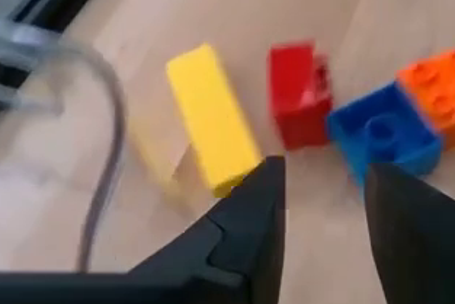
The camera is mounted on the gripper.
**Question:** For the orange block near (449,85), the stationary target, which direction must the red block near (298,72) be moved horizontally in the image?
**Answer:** right

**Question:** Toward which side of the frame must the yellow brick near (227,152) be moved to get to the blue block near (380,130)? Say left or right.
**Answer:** right

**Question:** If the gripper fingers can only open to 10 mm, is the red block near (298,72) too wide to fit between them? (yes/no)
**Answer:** yes

